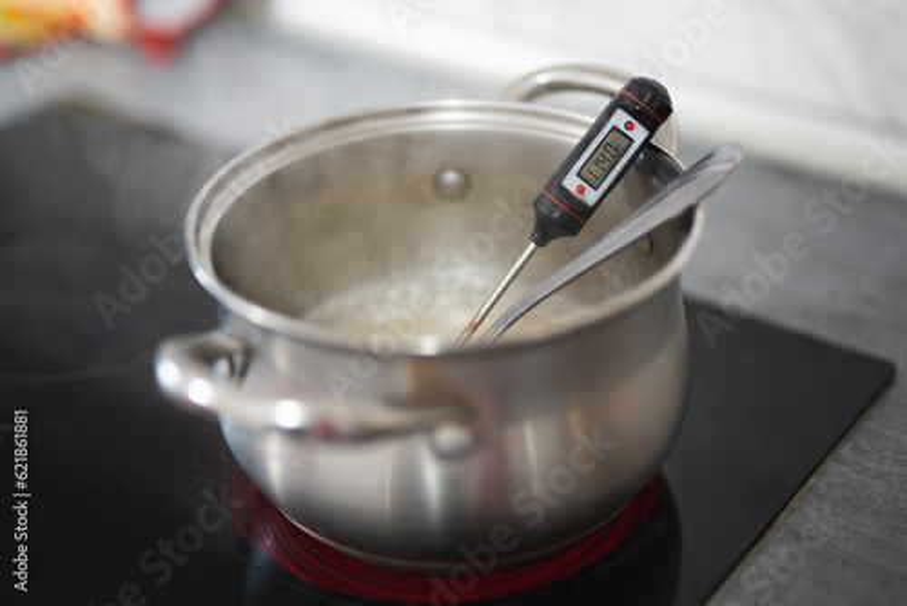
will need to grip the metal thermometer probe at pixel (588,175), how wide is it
2.1 centimetres
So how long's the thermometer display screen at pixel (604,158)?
2.4 centimetres
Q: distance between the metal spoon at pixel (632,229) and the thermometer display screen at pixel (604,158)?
4.8 centimetres
